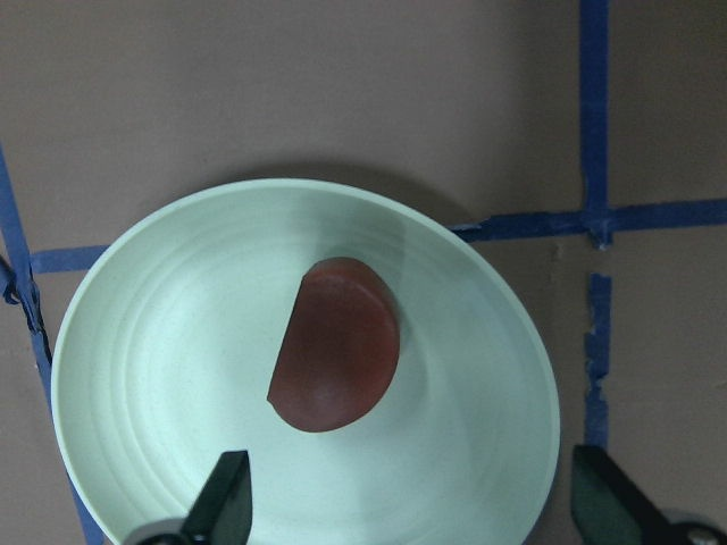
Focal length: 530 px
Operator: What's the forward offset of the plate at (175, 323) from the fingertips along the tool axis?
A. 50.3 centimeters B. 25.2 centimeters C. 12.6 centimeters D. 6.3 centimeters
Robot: D.
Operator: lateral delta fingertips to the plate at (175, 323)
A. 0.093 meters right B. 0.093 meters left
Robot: B.
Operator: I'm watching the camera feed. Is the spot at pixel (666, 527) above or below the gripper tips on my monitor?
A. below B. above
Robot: A.
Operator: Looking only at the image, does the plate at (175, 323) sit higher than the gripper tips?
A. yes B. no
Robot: A.
